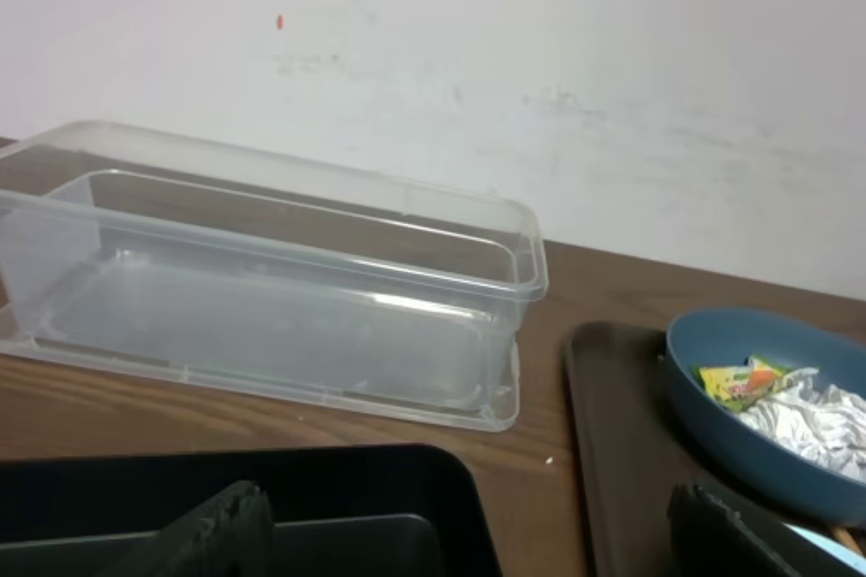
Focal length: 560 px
Say whether the bowl seen at (713, 336) is less than 6.4 inches from the pincer tips.
A. No B. Yes
Answer:
A
